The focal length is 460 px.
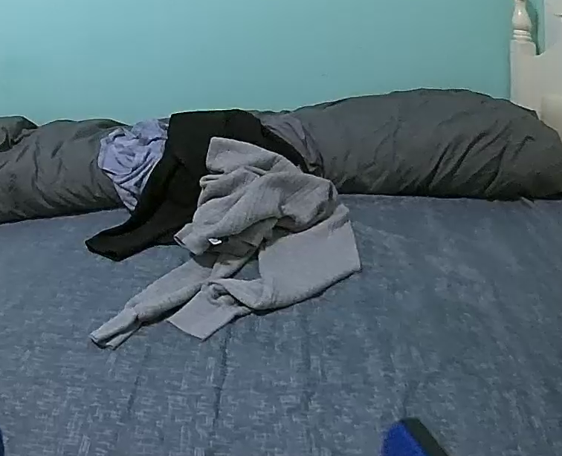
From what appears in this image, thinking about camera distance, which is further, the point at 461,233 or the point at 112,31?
the point at 112,31

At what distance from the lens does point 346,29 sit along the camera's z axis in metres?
1.24

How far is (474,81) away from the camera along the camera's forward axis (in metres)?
1.29

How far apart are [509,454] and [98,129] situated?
114.1 centimetres

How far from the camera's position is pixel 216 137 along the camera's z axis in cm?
95.7

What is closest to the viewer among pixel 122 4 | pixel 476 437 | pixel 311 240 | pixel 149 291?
pixel 476 437

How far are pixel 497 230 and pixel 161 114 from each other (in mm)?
985

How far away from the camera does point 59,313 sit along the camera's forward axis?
0.67 metres

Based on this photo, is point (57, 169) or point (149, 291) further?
point (57, 169)

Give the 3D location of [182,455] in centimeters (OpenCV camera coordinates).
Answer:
(-10.1, 24.6, 44.2)

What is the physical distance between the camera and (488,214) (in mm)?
955

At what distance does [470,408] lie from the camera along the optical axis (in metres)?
0.49

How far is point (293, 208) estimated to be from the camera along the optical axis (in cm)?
88.7

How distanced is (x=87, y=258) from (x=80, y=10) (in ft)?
2.76

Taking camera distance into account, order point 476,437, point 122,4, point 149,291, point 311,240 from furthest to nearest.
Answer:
point 122,4
point 311,240
point 149,291
point 476,437

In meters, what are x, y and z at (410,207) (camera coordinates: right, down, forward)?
(0.289, -0.050, 0.988)

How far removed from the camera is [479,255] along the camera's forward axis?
0.81 m

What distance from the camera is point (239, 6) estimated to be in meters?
1.21

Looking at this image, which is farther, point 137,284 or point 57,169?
point 57,169

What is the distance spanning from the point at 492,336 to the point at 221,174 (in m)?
0.60

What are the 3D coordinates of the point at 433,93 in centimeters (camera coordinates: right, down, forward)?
(43.7, -38.0, 120.1)

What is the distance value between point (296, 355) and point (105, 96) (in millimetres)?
1065

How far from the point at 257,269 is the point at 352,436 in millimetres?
386
